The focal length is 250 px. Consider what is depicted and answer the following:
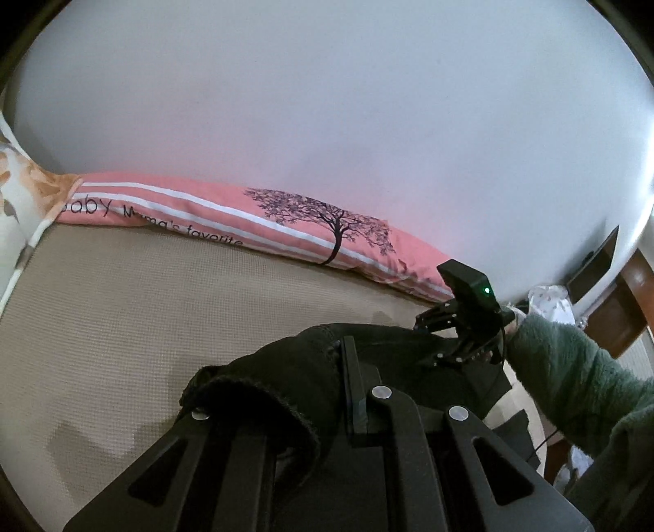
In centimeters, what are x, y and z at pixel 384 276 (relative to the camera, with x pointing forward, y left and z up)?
(43.3, -9.9, 0.0)

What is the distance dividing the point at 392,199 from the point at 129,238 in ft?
1.613

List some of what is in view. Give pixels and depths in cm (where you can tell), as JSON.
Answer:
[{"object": "black pants", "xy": [299, 368]}, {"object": "white wall", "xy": [327, 102], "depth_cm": 35.2}, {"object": "pink pillow", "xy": [262, 221], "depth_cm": 31.2}, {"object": "beige mattress", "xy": [123, 311], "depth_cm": 18.9}]

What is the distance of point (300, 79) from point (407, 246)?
13.79 inches

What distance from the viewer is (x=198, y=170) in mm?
374

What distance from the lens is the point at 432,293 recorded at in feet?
1.627

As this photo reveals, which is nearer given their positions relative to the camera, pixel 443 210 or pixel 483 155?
pixel 483 155

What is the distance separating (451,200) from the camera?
53.7 cm

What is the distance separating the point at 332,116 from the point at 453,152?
0.275 meters

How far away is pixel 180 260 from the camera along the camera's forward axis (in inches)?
10.46

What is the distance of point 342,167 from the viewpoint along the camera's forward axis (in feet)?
1.476

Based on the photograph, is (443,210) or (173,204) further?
(443,210)

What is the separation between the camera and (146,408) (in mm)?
153

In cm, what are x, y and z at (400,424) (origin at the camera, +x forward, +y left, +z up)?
(6.3, -2.2, -4.4)

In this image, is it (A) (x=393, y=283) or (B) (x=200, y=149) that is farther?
(A) (x=393, y=283)

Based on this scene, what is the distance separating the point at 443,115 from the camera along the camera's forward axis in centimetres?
39.4

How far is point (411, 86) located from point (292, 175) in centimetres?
28.9

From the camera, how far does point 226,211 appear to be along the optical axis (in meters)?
0.289
